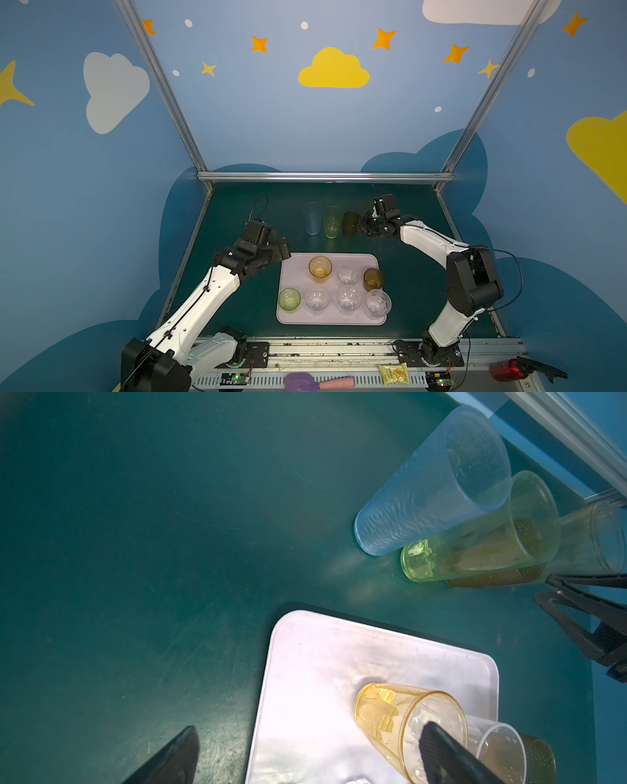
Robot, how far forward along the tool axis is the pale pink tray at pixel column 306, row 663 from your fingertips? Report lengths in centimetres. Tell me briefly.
Something like 13.8 centimetres.

